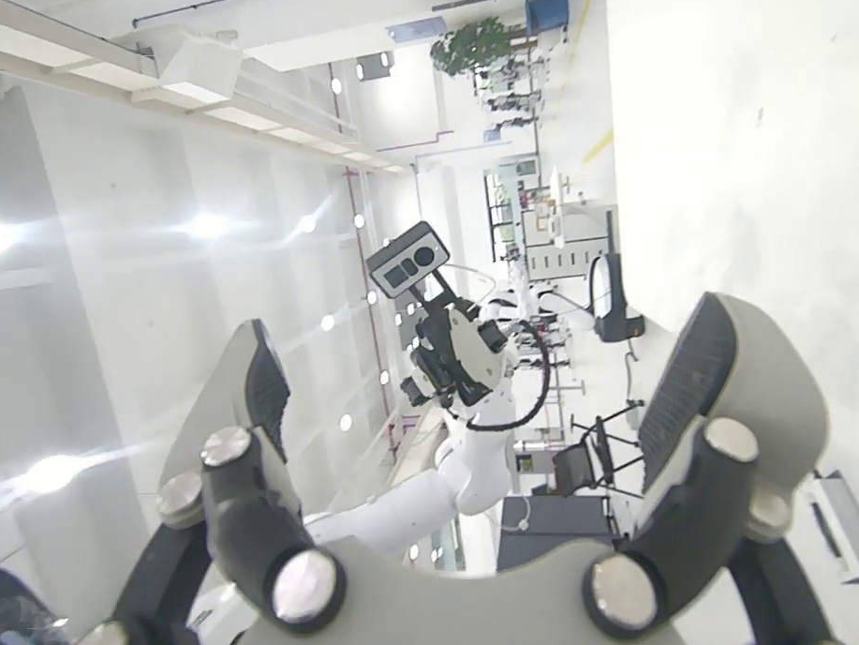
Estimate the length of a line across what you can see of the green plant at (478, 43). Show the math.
Physical size ≈ 116.0 cm
Opposite edges: (433, 60), (520, 29)
Size in the image = √((520 - 433)² + (60 - 29)²) = 92 px
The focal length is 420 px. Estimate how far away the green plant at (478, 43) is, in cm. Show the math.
Distance from the camera = focal length · physical size / size in the image = 420 · 116.0 / 92 = 529.6 cm
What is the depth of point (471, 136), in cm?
661.6
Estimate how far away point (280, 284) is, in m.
6.469
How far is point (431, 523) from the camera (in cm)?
66.4
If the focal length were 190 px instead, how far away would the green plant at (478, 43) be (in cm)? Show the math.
Distance from the camera = focal length · physical size / size in the image = 190 · 116.0 / 92 = 239.6 cm
